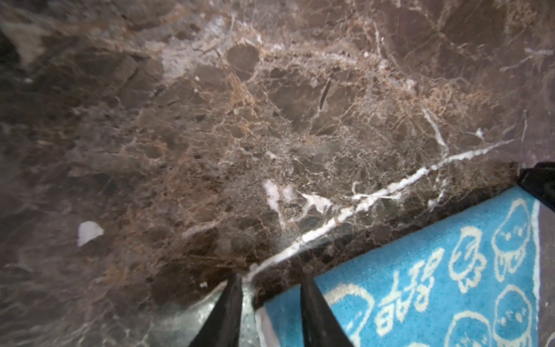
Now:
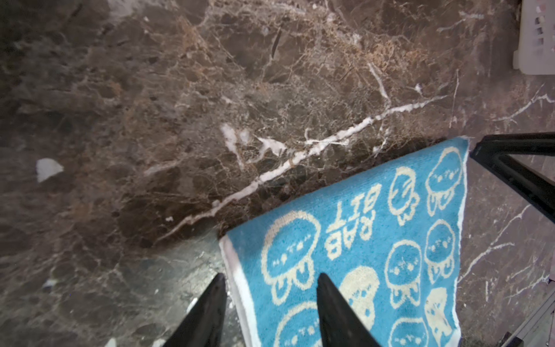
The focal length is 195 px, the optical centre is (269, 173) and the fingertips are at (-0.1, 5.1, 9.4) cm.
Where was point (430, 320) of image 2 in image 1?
out of view
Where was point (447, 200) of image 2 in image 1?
[517, 261]
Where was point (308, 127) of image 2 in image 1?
[356, 181]
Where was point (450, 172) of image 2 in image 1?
[518, 228]
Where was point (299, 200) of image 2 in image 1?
[347, 268]
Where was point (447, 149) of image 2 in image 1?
[515, 202]
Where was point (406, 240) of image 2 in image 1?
[470, 312]
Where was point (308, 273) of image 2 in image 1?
out of view
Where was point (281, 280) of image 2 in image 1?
out of view
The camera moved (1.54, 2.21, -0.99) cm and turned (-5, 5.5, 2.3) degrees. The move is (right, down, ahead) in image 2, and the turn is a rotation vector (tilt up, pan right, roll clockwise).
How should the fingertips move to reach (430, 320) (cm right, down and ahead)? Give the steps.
Match in image 1: out of view, so can't triangulate
Estimated depth ≈ 21.7 cm
Right of the camera ≈ 18.0 cm
Down from the camera ≈ 15.4 cm
From the fingertips = (right, down, depth) - fingertips = (18.0, 15.4, 21.7) - (-0.1, 5.1, 9.4) = (18.1, 10.3, 12.3) cm
Is that point where the fingertips would close? no
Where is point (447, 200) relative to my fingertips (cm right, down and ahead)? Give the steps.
Match in image 1: (517, 261)
Lens distortion: small, but non-square pixels can throw off triangulation
Estimated depth ≈ 20.5 cm
Right of the camera ≈ 18.8 cm
Down from the camera ≈ 2.7 cm
From the fingertips = (right, down, depth) - fingertips = (18.8, 2.7, 20.5) - (-0.1, 5.1, 9.4) = (18.9, -2.4, 11.1) cm
Is that point where the fingertips would close? no
